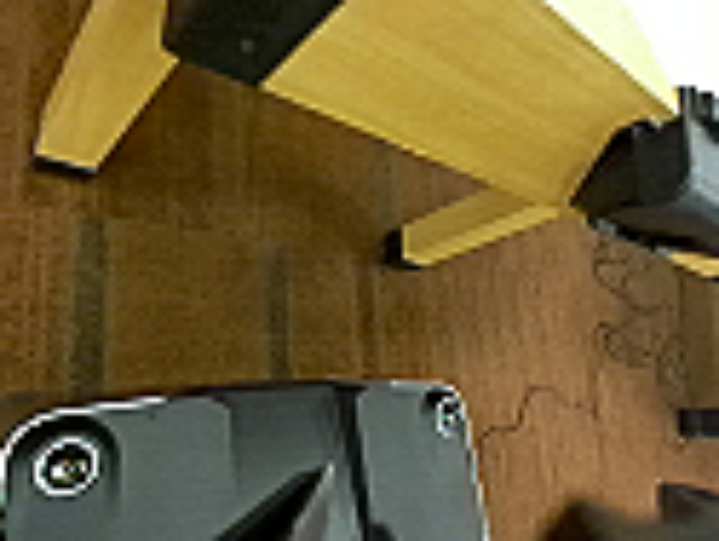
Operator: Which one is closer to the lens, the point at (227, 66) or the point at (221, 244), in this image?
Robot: The point at (227, 66)
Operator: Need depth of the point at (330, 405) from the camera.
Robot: 0.792 metres
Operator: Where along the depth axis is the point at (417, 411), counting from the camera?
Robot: 0.830 metres
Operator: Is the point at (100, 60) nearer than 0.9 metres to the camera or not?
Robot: Yes
